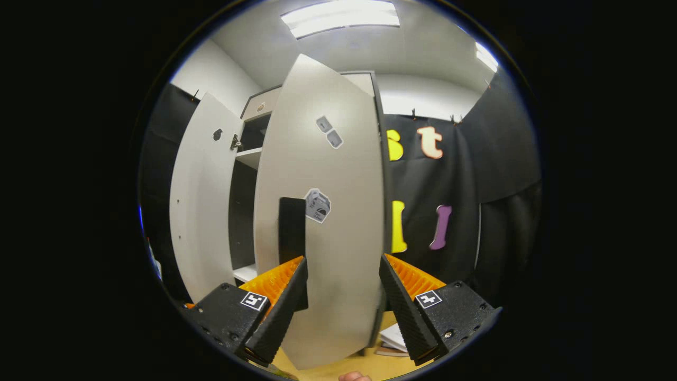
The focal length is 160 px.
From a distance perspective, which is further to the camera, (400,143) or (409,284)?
(400,143)

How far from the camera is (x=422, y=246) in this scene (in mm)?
744

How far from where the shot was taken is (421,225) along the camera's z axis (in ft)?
2.450

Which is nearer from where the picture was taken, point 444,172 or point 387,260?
point 387,260

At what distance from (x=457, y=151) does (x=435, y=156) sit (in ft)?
0.724

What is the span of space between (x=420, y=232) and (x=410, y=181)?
30.6 centimetres

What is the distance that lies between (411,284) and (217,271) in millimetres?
609

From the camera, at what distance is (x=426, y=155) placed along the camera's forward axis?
75.2 centimetres

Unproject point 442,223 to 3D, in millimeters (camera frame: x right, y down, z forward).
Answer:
(568, 126, 732)

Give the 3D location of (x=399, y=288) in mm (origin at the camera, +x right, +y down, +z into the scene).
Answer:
(42, 67, 89)

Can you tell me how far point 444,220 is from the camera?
731 mm

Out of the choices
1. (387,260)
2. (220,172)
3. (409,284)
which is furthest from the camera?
(220,172)

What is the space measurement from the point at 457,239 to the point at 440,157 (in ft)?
1.814

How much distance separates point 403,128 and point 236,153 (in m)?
0.877

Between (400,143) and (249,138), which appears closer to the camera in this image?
(249,138)

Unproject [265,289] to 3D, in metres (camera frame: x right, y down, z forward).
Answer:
(-0.052, 0.068, 0.086)

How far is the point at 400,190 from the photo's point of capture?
77.0 centimetres

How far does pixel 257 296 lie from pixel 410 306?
91mm

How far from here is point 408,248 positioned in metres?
0.752

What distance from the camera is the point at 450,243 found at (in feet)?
2.374

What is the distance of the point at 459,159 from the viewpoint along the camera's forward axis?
0.732 meters

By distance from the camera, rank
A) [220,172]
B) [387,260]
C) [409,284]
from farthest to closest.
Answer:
[220,172], [387,260], [409,284]

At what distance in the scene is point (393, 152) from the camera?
781 mm
